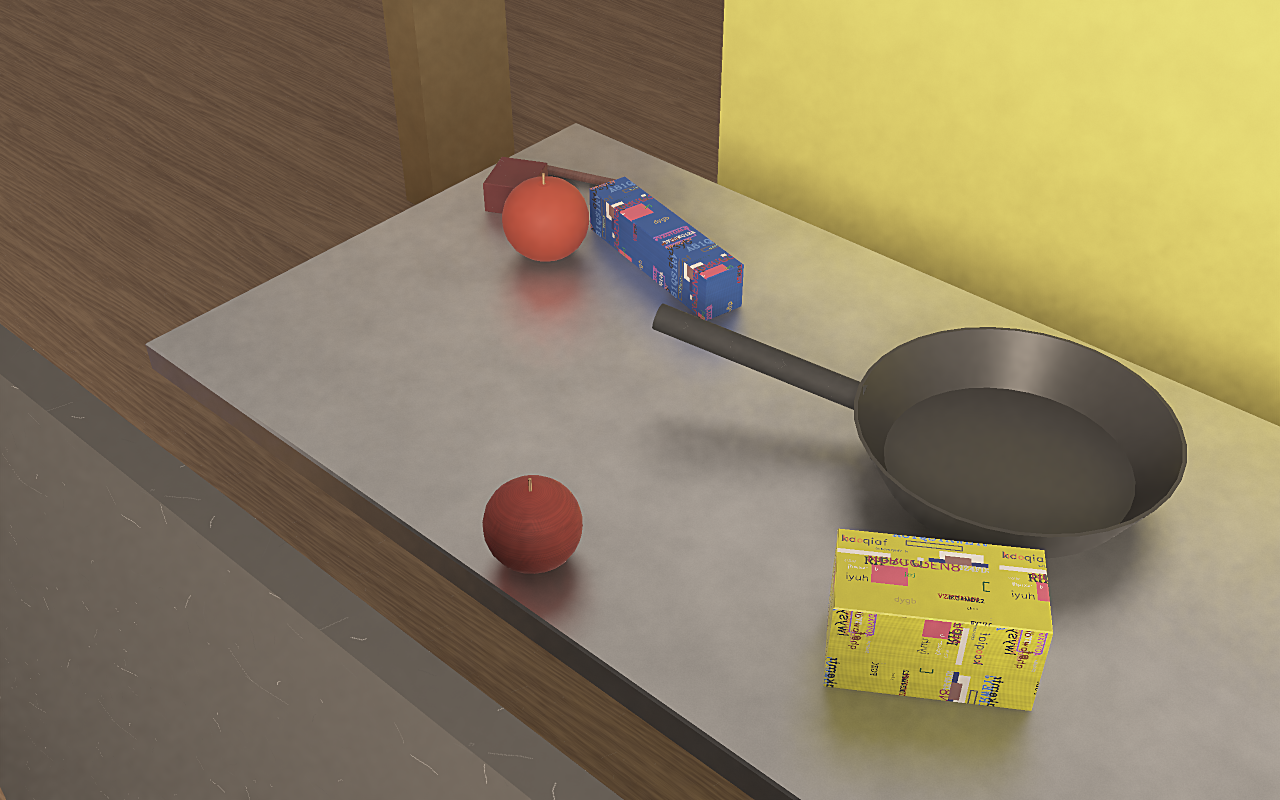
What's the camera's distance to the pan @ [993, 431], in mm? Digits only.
1068
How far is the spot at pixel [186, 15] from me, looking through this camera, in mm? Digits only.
3298
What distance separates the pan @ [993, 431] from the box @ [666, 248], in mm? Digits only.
324
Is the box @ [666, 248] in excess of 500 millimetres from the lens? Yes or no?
Yes.
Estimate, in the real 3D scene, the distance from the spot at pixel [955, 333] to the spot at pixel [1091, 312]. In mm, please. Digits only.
433
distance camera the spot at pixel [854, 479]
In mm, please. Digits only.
1031
